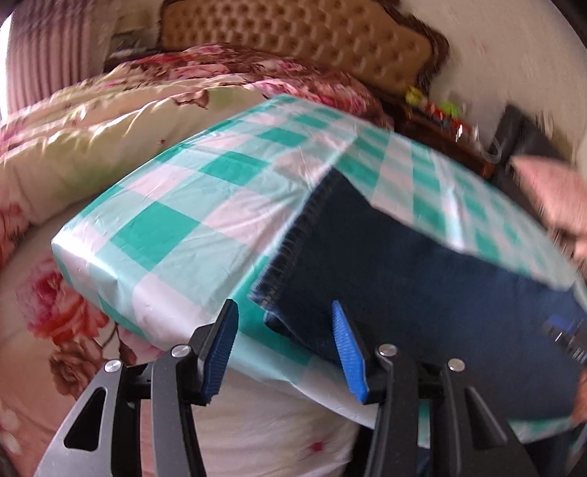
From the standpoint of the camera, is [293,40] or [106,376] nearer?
[106,376]

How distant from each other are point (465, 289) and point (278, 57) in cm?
138.4

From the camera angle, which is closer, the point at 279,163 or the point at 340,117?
the point at 279,163

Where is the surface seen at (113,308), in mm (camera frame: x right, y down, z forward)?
(-141, 53, 143)

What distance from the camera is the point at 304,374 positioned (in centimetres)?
12.4

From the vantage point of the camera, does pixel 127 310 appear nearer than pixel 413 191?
Yes

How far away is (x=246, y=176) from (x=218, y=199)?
0.046m

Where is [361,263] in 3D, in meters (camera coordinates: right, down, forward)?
(0.053, 0.019, 0.183)

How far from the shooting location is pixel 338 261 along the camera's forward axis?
173 mm

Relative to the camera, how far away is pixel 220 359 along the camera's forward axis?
0.080 m

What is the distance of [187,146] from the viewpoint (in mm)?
268

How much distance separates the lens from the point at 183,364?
0.066 meters

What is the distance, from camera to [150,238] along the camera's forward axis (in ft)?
0.523

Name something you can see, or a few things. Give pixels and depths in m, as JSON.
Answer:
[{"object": "pants", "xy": [404, 278], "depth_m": 0.188}]

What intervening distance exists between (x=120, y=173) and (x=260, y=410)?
39.9 centimetres

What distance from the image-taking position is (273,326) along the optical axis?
0.132 m

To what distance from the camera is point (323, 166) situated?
28.6 cm

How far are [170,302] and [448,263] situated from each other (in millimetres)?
255
